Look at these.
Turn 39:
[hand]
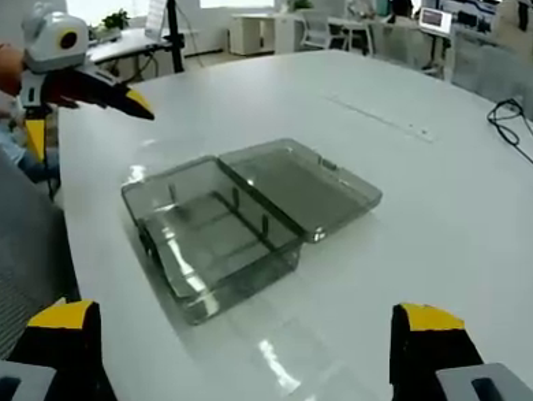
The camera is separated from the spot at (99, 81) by 11 in.
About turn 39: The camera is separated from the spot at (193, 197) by 13 in.
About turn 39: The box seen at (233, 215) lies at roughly 12 in from the camera.
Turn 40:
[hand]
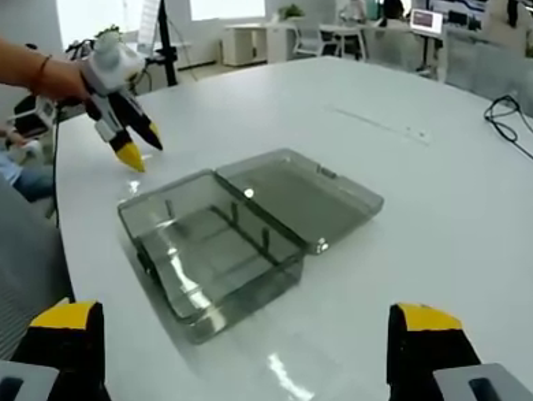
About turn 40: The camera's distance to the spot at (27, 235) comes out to 9 in.
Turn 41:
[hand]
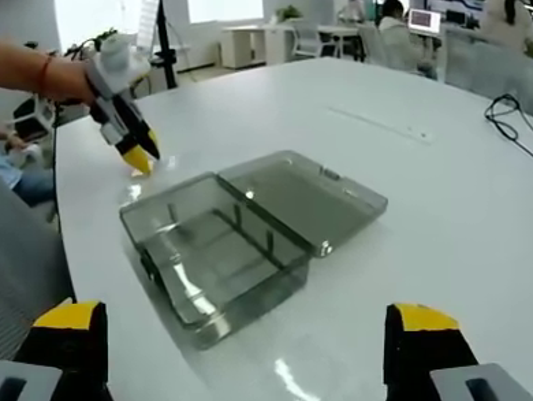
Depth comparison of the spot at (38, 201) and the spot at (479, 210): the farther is the spot at (38, 201).
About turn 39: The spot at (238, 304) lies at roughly 9 in from the camera.
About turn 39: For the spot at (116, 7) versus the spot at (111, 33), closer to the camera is the spot at (111, 33).
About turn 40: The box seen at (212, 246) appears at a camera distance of 11 in.
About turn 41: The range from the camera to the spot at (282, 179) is 13 in.
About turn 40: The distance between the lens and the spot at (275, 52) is 145 in.
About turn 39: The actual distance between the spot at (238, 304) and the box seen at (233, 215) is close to 4 in.
